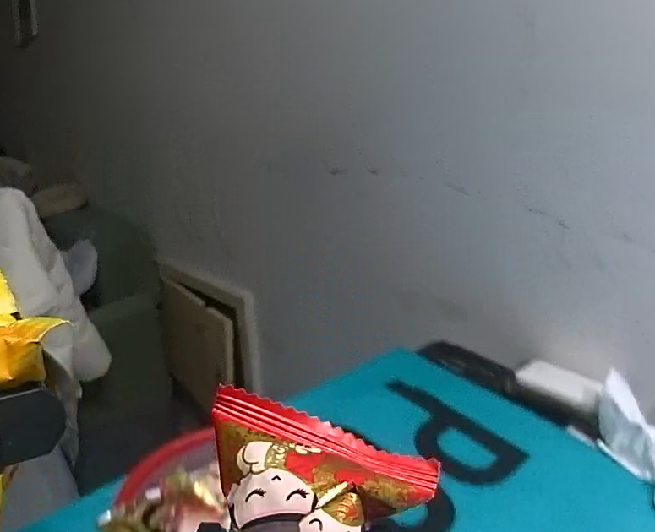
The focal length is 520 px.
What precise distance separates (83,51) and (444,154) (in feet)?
4.015

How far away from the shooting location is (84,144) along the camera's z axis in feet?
4.875

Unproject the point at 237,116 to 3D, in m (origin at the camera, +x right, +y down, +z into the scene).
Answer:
(-0.153, -0.274, 0.899)

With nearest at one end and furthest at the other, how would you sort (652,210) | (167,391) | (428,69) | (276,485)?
(276,485)
(652,210)
(428,69)
(167,391)

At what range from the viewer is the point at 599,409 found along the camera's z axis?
1.465 ft

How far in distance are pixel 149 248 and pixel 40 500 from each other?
29.15 inches

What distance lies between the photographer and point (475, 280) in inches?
25.02

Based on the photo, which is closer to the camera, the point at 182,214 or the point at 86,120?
the point at 182,214

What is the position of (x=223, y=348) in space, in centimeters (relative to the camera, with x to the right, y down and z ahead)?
(-21.7, 16.9, 106.4)

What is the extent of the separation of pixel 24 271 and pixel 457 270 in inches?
22.90

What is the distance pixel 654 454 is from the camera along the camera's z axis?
0.391m

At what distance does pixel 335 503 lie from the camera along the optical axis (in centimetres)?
9.3

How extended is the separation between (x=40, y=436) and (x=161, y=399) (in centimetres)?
120.8

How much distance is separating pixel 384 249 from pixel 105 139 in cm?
99.5

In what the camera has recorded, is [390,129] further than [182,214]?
No

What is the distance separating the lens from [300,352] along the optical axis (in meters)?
0.944

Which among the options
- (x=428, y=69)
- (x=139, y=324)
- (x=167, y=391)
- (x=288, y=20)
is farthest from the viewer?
(x=167, y=391)

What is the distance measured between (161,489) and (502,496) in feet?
0.918

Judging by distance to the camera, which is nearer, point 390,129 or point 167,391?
point 390,129

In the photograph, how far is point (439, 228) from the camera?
25.93 inches

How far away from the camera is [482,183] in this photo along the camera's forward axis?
0.597 metres

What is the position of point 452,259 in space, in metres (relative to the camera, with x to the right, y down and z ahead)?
(0.158, -0.012, 0.654)

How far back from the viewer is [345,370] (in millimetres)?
862
